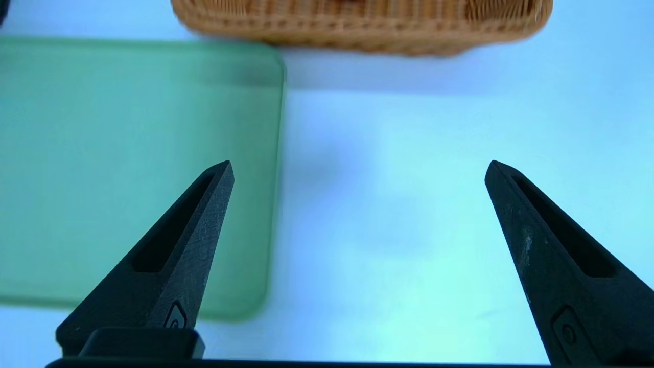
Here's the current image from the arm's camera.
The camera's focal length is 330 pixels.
(1) How far from the camera would you say the surface at (x=342, y=272) is?
Solution: Somewhere near 0.306 metres.
(2) Which one is less deep in the scene, the surface at (x=499, y=178) or the surface at (x=222, y=271)?
Solution: The surface at (x=499, y=178) sits closer.
(3) what depth is the surface at (x=592, y=66) at
Solution: I'd estimate 0.328 metres.
(4) So how far is the surface at (x=587, y=133) from the surface at (x=222, y=271)?
Solution: approx 0.372 metres
(5) How far into the scene is the surface at (x=52, y=129), counting from the camera?
Solution: It's about 0.334 metres away.
(6) Any idea how far the surface at (x=52, y=129) is from the surface at (x=342, y=272)?
Solution: It's about 0.325 metres.
